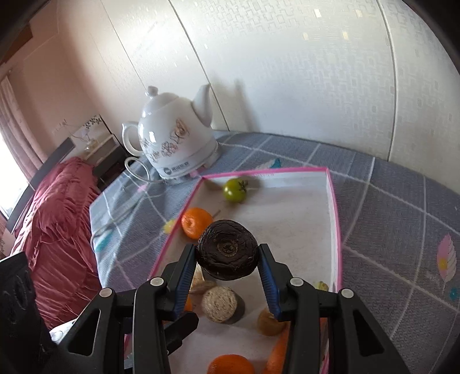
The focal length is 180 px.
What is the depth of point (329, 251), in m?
0.153
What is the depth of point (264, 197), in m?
0.235
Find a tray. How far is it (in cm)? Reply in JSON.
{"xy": [288, 209], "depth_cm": 20.8}
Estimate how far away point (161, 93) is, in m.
0.279
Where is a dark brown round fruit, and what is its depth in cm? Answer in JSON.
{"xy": [227, 252], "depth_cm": 10.7}
